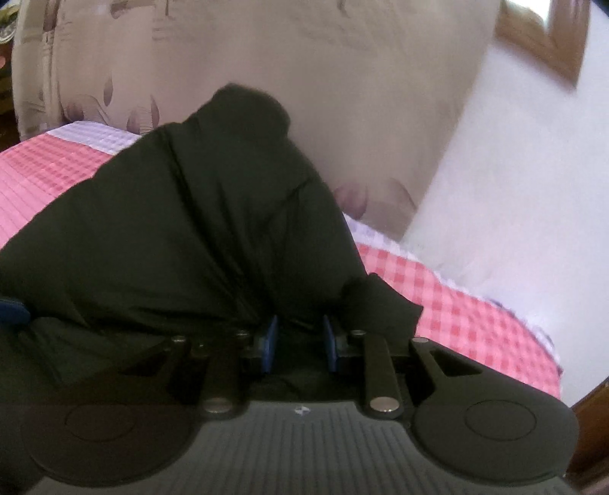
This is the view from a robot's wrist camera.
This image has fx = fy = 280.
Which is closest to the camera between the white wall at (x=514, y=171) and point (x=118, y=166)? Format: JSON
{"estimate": "point (x=118, y=166)"}

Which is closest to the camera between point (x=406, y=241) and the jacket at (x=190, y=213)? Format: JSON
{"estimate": "jacket at (x=190, y=213)"}

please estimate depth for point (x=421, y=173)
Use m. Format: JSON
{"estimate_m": 0.327}

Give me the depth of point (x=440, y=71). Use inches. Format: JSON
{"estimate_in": 9.3}

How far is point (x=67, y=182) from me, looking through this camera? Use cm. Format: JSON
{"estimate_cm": 33.6}

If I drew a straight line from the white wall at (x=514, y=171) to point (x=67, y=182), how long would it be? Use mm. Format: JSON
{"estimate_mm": 649}

